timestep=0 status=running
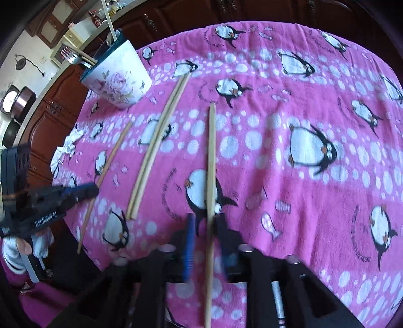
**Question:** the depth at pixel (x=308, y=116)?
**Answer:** 12.7 centimeters, roughly.

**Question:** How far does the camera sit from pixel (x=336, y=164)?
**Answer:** Looks like 10.3 centimeters.

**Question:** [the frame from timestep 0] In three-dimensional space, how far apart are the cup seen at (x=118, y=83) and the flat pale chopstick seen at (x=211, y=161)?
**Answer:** ~21.5 centimeters

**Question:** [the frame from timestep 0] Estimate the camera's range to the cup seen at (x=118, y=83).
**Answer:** It's roughly 19.8 centimeters from the lens.

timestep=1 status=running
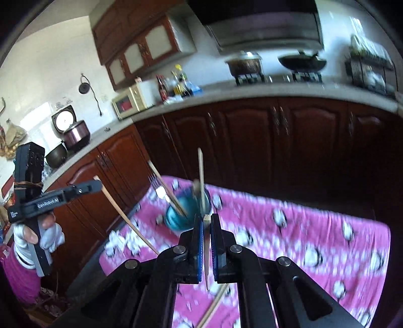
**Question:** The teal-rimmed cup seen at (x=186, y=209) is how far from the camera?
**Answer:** Estimated at 40.6 centimeters.

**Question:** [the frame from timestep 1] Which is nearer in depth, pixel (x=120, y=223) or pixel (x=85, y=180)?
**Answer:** The nearer one is pixel (x=85, y=180).

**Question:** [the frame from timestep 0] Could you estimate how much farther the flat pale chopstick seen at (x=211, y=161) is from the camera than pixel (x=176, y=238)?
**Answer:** My estimate is 5.8 centimeters.

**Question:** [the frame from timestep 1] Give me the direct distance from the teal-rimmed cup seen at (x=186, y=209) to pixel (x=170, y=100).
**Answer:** About 99.6 centimeters apart.

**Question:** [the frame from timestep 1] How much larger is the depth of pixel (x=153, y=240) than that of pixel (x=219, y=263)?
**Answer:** 38.3 centimeters, approximately.

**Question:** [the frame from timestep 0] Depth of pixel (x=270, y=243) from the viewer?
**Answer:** Estimated at 10.6 centimeters.

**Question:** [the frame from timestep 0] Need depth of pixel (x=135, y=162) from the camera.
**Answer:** About 18.7 centimeters.

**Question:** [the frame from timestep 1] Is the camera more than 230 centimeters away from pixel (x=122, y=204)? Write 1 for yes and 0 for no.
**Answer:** 0

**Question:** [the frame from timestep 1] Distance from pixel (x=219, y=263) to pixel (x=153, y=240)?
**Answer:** I get 44.4 centimeters.

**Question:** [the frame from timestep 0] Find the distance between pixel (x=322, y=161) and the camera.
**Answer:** Roughly 11.0 centimeters from the viewpoint.

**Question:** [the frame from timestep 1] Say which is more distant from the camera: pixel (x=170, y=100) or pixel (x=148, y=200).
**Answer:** Pixel (x=170, y=100) is deeper.

